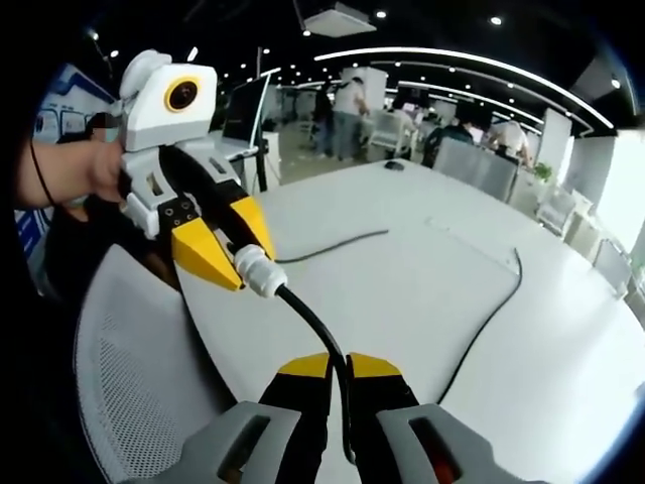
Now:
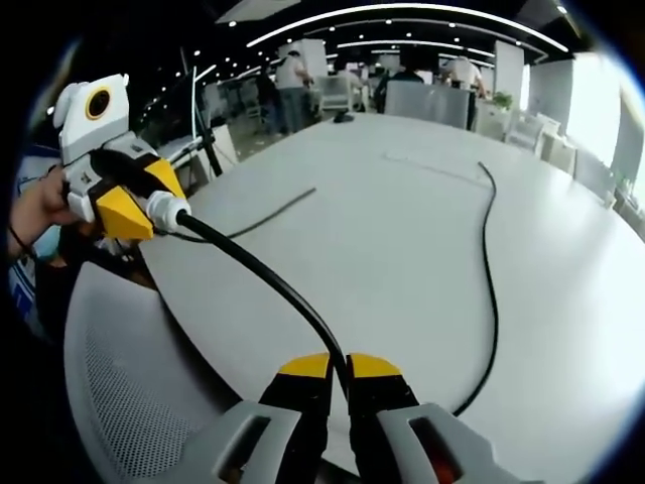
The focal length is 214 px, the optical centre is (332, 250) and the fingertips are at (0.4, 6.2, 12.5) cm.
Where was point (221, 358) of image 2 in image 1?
[233, 371]
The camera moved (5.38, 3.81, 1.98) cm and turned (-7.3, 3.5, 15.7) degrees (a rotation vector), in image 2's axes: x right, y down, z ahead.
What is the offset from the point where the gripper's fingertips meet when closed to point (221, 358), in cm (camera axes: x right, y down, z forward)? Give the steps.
Match in image 1: (233, 371)
Lens distortion: too large to triangulate
Depth ≈ 21.0 cm
Right of the camera ≈ -13.5 cm
Down from the camera ≈ 13.1 cm
Offset = (right, down, depth) - fingertips = (-13.5, 13.1, 21.0) - (0.4, 6.2, 12.5) = (-13.9, 6.9, 8.5) cm
Between the fingers? no
